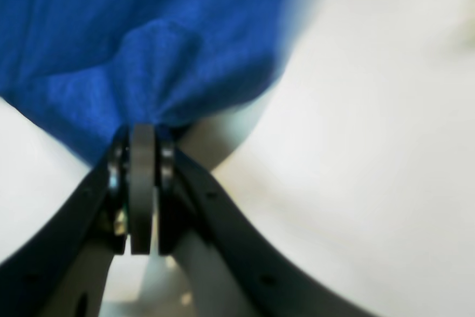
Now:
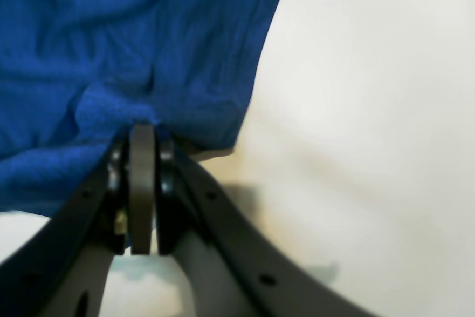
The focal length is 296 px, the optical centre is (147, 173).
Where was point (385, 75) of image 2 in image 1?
[391, 141]
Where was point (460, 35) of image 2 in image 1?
[454, 118]
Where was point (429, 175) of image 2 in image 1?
[425, 233]
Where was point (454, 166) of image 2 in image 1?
[446, 228]
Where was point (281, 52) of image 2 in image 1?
[306, 107]
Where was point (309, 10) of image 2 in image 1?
[332, 78]
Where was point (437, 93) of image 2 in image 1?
[434, 162]
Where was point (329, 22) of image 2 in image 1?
[348, 90]
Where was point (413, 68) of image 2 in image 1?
[415, 138]
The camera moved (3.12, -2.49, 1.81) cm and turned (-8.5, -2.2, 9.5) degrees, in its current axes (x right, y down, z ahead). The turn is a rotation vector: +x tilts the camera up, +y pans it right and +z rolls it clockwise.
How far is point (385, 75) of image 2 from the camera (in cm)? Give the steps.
Match in image 1: (391, 141)
Lens distortion: small
With the camera's turn undone = (391, 141) rotated by (8.5, 2.2, -9.5) degrees = (408, 49)
Disparity in y = 49 - 75 = -26 px
Pixels from centre = 49 - 173 = -124 px
Depth = (focal length * move down - pixels from centre * move ahead) / disparity = (296 * (-2.49) - (-124) * 1.81) / (-26) = (-737.04 - (-224.44)) / (-26) = -512.6 / (-26) = 19.7 cm
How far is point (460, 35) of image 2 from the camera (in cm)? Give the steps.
Match in image 1: (454, 118)
Lens distortion: too large to triangulate
Estimated depth ~ 18.5 cm
